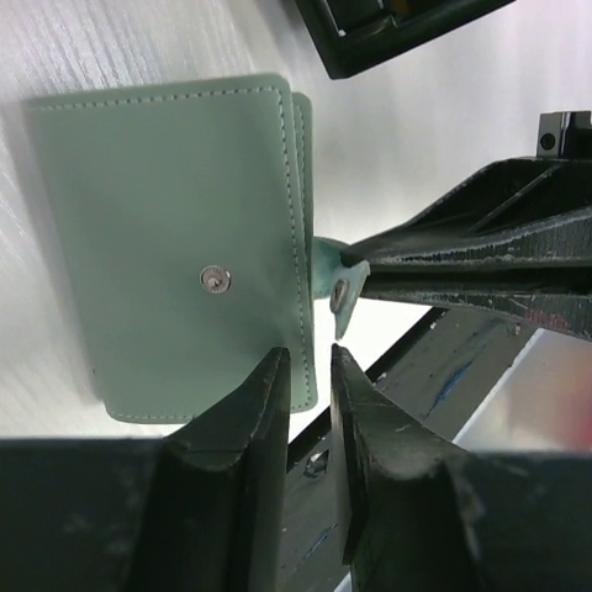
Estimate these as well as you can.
Q1. In this wrist-cam shot, is the sage-green card holder located at column 178, row 184 on the left or the right side of the fingers?
[a] right [b] left
A1. b

Q2. How much farther forward along the gripper's axis is the sage-green card holder located at column 178, row 184 than the fingertips? Round it.
A2. 3 centimeters

